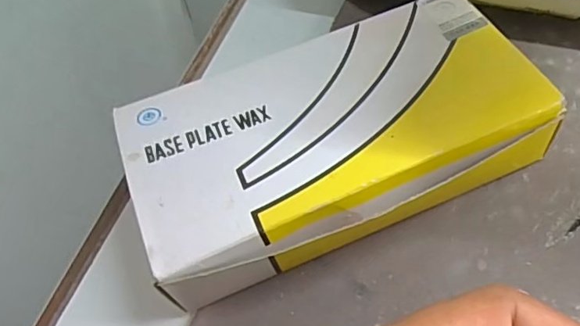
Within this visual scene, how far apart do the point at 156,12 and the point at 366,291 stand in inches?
16.76

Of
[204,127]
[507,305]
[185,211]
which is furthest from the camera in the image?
[204,127]

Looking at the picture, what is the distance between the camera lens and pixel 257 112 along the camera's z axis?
193 millimetres

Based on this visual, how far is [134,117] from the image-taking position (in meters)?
0.199

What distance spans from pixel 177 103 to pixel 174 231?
57mm

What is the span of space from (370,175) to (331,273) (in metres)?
0.043

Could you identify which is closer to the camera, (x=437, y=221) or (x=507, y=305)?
(x=507, y=305)

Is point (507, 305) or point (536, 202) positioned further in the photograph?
point (536, 202)

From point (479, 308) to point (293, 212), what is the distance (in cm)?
7.1

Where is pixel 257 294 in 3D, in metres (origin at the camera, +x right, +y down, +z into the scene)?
(-0.012, 0.048, 0.185)

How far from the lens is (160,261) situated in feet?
0.532

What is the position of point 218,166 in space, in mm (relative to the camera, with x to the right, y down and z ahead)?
(-24, 1, 181)

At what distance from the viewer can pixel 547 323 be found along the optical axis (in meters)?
0.105

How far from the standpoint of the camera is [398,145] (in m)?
0.172

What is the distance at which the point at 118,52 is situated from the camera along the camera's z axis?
484mm

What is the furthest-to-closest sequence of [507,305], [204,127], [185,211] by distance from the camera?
[204,127] → [185,211] → [507,305]

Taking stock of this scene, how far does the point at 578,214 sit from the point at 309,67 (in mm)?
118

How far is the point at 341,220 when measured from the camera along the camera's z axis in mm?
172

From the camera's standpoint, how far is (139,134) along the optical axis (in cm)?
19.3

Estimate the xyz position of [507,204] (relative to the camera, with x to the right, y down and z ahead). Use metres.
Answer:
(0.084, 0.016, 0.187)

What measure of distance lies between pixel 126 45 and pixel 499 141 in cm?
40.2

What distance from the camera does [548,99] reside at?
0.171 m

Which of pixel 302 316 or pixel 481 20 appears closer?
pixel 302 316
